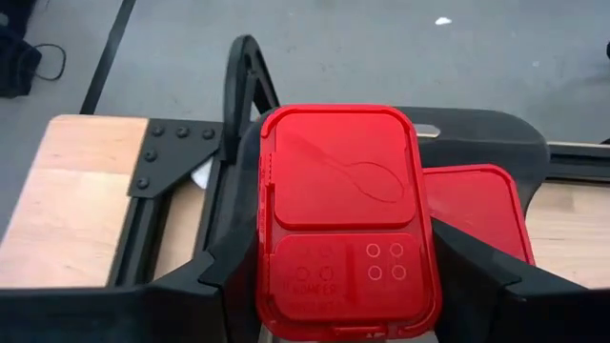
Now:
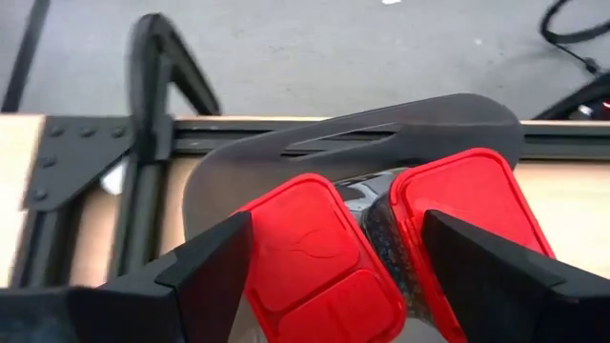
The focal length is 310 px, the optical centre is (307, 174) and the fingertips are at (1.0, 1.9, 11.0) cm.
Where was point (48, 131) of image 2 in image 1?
[150, 131]
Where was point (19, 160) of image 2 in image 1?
[129, 154]
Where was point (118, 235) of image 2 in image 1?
[203, 226]
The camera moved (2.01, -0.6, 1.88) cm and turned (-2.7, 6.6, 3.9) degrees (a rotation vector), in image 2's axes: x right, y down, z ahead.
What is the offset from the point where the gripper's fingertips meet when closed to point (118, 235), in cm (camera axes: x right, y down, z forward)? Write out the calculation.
Match in image 1: (203, 226)
Lens distortion: small
Corrected for the turn = (203, 226) rotated by (2.7, -6.6, -3.9) degrees = (166, 222)
Parallax in x = 166 - 118 = 48 px
Pixels from centre = 166 - 307 = -141 px
Depth = (focal length * move right - pixels from centre * move ahead) / parallax = (310 * 2.01 - (-141) * 1.88) / 48 = (623.1 - (-265.08)) / 48 = 888.18 / 48 = 18.5 cm
Right of the camera = (x - centre x) * depth / focal length = (118 - 307) * 18.5 / 310 = -11.3 cm
Down from the camera = (y - centre y) * depth / focal length = (235 - 174) * 18.5 / 310 = 3.6 cm
Offset = (right, down, depth) - fingertips = (-11.3, 3.6, 18.5) - (1.0, 1.9, 11.0) = (-12.3, 1.7, 7.5) cm
Between the fingers? no
